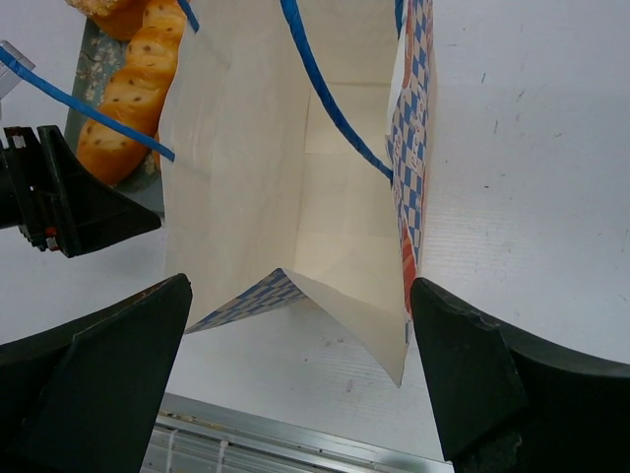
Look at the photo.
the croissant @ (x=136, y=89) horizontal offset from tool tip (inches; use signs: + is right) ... -9
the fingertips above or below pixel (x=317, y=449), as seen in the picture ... above
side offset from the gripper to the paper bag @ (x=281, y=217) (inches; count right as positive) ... -1
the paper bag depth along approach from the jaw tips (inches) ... 7
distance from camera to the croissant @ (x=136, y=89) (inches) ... 19
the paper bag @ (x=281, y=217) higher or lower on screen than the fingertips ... higher
